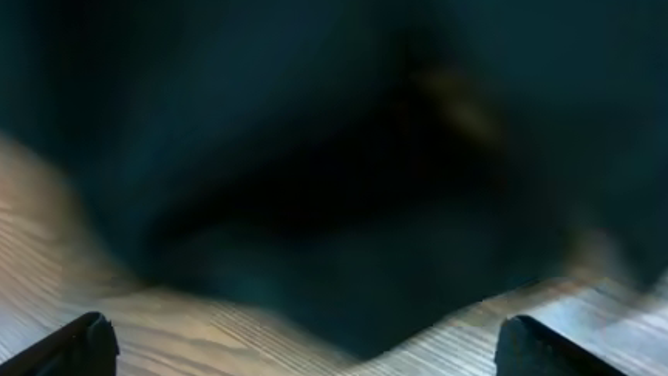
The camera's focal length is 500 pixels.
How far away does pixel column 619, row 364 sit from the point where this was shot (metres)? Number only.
0.279
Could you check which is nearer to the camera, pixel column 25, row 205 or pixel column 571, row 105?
pixel column 571, row 105
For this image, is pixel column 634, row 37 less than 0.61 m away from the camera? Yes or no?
Yes
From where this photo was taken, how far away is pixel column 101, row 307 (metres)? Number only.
0.445
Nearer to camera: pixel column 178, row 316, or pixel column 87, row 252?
pixel column 178, row 316
